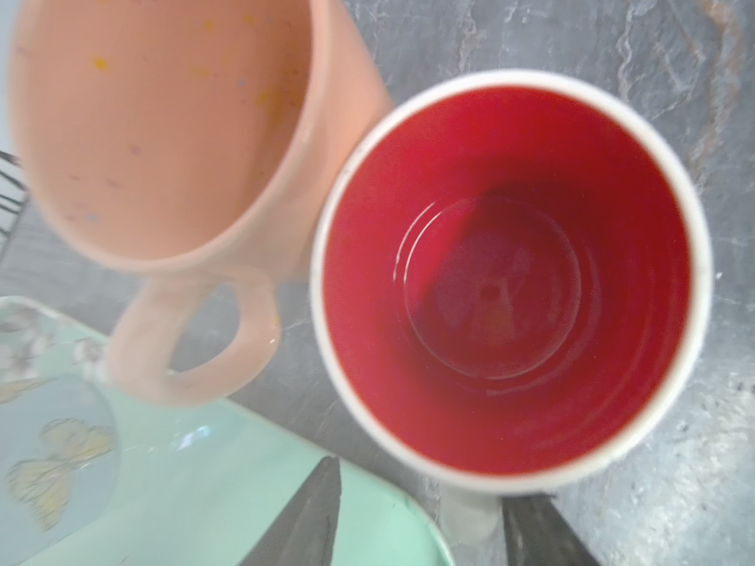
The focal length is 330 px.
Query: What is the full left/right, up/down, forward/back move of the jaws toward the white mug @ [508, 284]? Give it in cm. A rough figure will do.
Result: Right: 4 cm / up: 3 cm / forward: 6 cm.
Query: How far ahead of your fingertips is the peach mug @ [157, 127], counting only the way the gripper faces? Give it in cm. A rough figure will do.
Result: 6 cm.
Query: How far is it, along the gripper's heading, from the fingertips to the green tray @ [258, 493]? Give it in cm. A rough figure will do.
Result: 4 cm.
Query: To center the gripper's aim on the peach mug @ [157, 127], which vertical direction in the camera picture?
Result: Up.
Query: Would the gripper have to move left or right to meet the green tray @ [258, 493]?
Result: Left.
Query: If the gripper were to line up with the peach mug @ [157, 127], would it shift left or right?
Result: Left.
